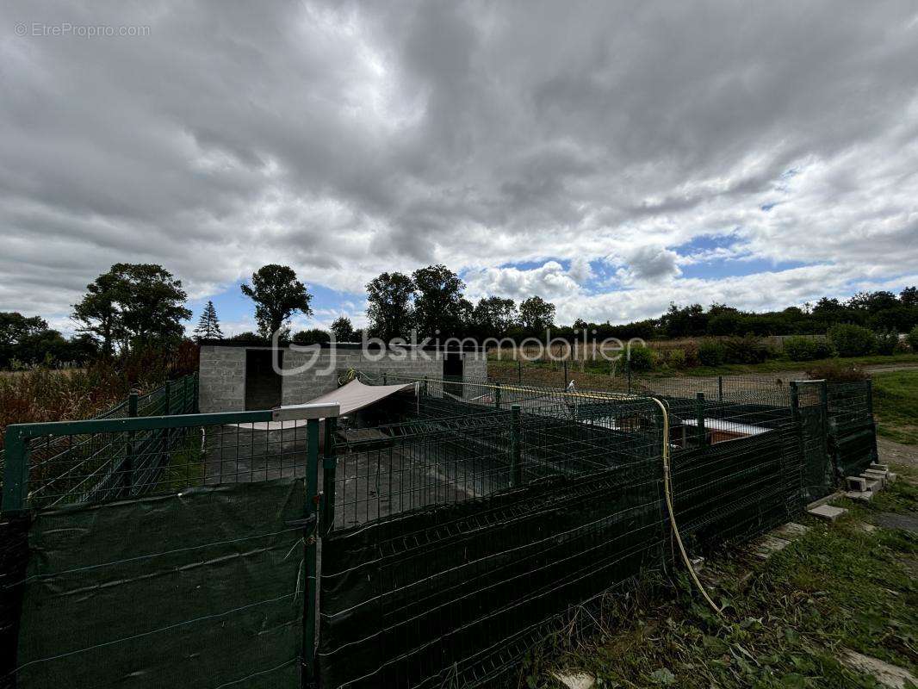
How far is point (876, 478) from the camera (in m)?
5.000
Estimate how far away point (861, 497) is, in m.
4.449
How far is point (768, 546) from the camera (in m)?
3.311
